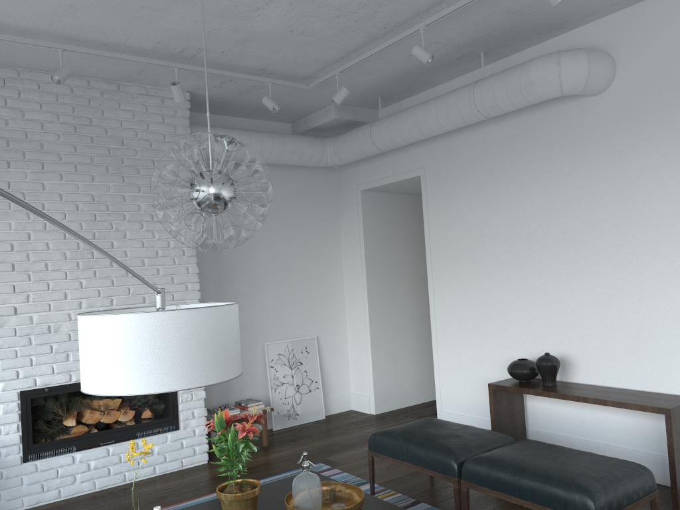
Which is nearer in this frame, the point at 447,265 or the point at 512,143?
the point at 512,143

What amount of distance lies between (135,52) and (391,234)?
3415 millimetres

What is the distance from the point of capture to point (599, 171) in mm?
4219

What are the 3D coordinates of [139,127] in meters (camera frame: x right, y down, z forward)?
(-1.66, -1.06, 4.87)

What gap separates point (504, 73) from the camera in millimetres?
4361

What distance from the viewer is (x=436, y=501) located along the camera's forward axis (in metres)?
3.89

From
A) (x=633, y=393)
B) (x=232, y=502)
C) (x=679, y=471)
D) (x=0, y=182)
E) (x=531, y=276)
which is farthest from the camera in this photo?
(x=531, y=276)

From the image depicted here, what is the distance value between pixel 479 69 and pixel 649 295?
7.69 ft

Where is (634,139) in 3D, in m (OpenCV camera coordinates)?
(2.00, -0.79, 4.01)

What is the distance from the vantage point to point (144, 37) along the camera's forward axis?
4.00 meters

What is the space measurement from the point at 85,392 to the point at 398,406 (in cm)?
540

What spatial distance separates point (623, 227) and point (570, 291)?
63 cm

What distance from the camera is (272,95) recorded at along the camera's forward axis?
214 inches

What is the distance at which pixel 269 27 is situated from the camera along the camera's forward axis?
397 cm

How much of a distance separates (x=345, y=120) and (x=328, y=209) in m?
1.13

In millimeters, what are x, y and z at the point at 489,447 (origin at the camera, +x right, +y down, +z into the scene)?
(907, 1173, 3582)

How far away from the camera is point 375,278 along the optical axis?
6499 mm

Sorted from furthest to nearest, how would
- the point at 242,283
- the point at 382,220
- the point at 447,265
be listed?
the point at 382,220 > the point at 242,283 > the point at 447,265

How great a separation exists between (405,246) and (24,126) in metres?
4.02

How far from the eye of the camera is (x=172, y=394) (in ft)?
16.1

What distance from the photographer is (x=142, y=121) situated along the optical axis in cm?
491

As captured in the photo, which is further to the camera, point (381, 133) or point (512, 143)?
point (381, 133)

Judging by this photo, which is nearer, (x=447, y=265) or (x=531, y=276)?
(x=531, y=276)
